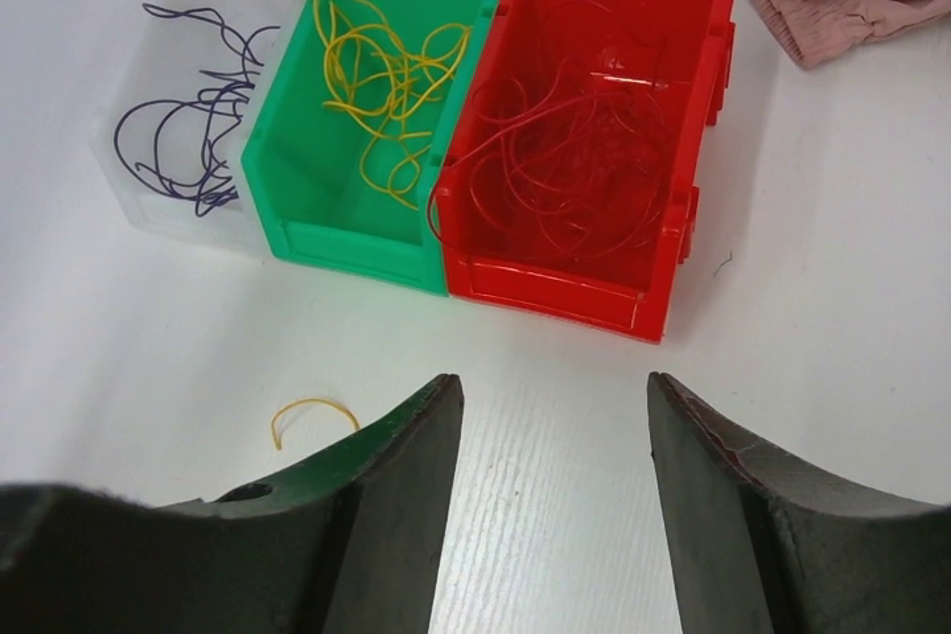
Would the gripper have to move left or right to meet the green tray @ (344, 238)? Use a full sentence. To bring the tool in line with the green tray @ (344, 238), nudge it left.
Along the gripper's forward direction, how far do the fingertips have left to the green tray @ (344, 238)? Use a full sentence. Along the gripper's pointing direction, the green tray @ (344, 238) lies ahead of the fingertips by 15.8 cm.
